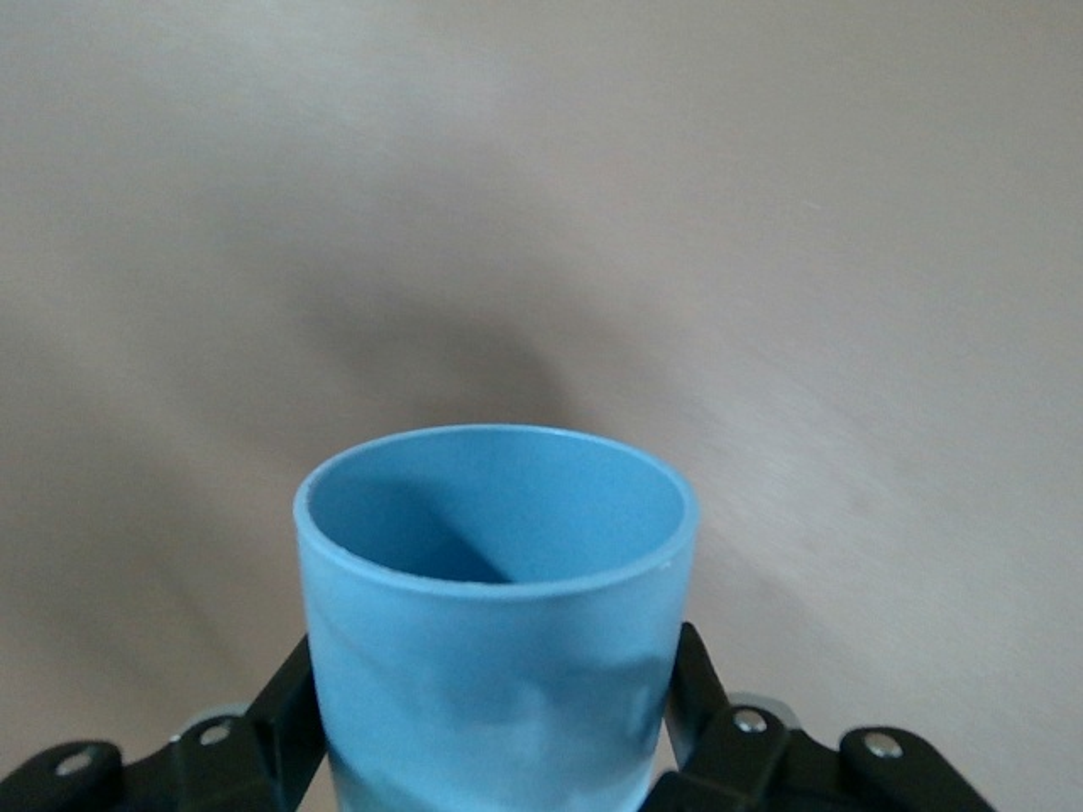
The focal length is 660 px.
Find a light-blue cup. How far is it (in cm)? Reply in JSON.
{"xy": [494, 570], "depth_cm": 16.9}
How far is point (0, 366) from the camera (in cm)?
27.5
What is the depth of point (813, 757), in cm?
10.6
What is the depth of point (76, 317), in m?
0.269
